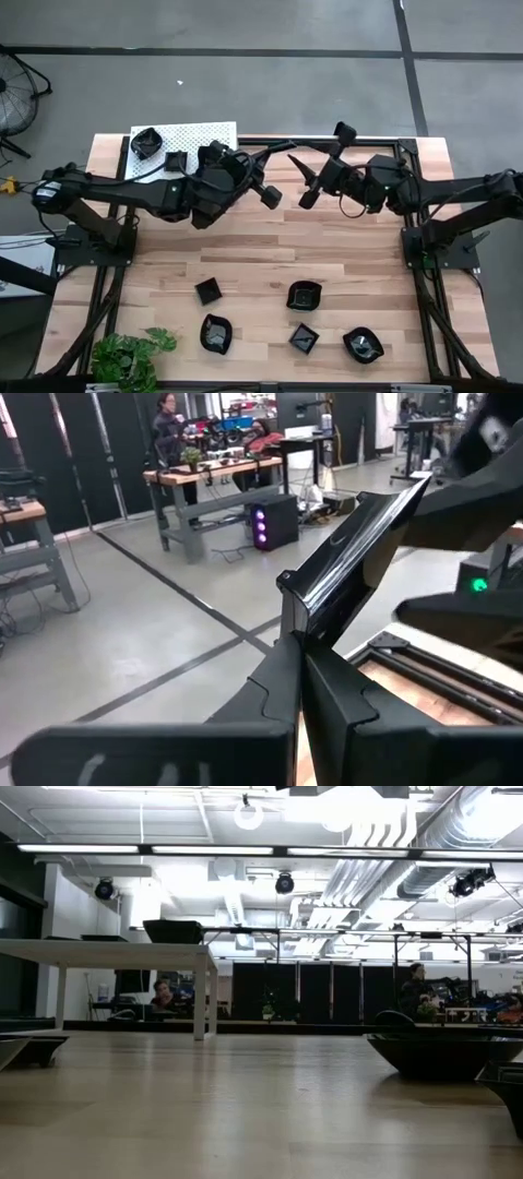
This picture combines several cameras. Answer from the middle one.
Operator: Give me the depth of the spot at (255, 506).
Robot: 3.48 m
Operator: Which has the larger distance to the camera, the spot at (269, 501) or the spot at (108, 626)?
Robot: the spot at (269, 501)
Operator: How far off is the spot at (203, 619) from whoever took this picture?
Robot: 2.55 m
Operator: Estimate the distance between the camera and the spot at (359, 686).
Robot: 0.07 m
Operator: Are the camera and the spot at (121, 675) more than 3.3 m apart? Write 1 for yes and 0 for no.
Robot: 0
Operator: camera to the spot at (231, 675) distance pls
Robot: 1.97 m
